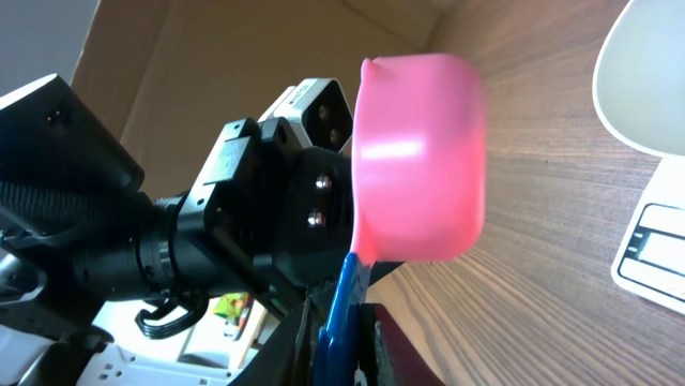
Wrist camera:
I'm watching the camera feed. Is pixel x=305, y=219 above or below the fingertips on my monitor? above
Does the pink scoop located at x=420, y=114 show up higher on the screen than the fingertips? yes
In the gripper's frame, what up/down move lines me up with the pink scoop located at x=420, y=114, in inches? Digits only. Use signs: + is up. 2.0
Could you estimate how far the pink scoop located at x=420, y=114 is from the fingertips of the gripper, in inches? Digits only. 2.4
